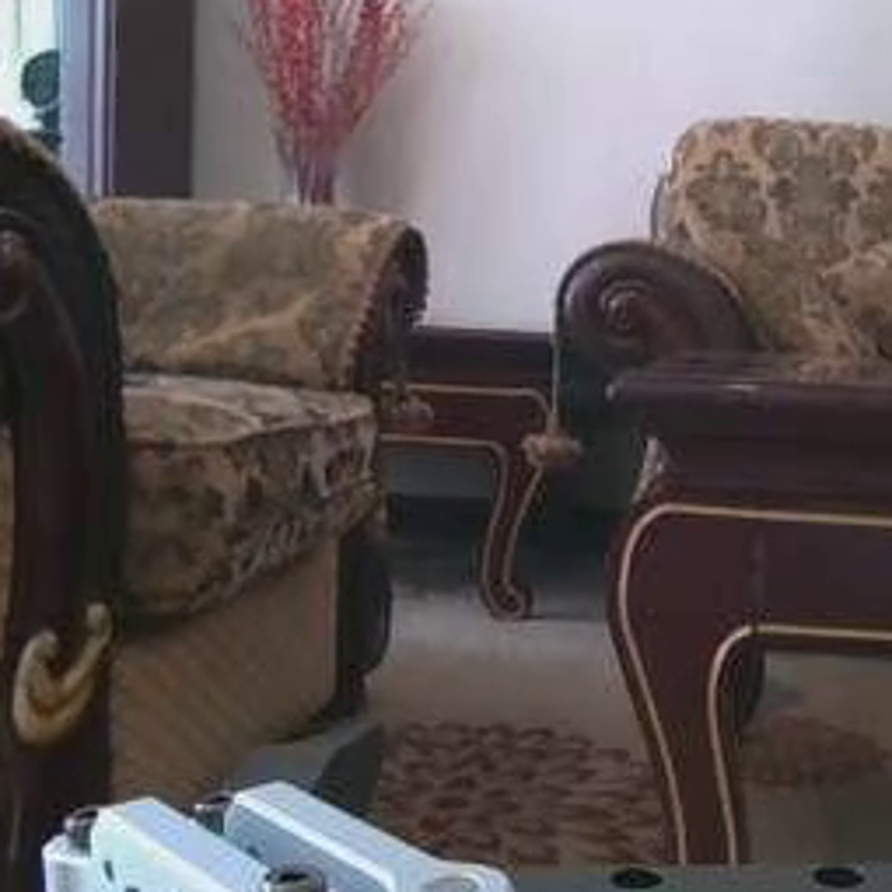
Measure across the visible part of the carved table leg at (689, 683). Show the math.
Physical span: about 10.5 cm
Edges: (630, 689), (758, 678)
Apparent span = sqrt((758 - 630)^2 + (689 - 678)^2) = 128 px
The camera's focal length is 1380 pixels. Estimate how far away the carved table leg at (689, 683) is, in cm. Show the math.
Distance = focal length * physical span / apparent span = 1380 * 10.5 / 128 = 113.2 cm
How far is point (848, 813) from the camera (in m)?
1.589
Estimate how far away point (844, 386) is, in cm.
106.3
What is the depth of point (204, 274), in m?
1.765
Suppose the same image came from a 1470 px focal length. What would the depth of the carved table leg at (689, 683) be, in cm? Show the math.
Distance = focal length * physical span / apparent span = 1470 * 10.5 / 128 = 120.6 cm
